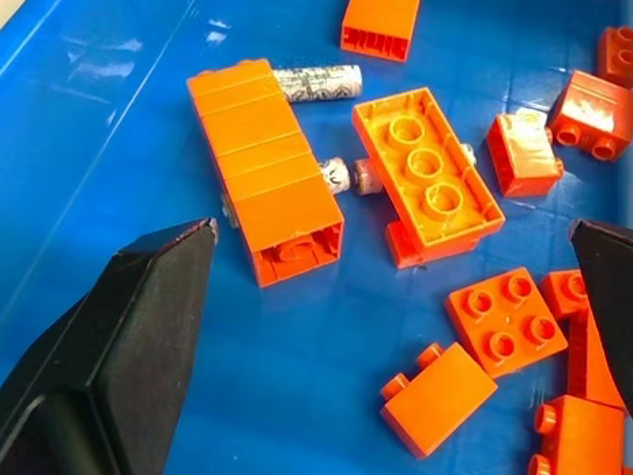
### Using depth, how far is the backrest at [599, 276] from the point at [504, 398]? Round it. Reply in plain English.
I can't find the backrest in this picture.

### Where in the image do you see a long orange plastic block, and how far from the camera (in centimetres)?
[264, 166], 16 cm

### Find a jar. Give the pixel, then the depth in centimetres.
I'd need a view that shows the jar, and this one doesn't.

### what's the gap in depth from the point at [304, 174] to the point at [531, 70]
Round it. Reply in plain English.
The point at [531, 70] sits deeper in the scene than the point at [304, 174], by 6 cm.

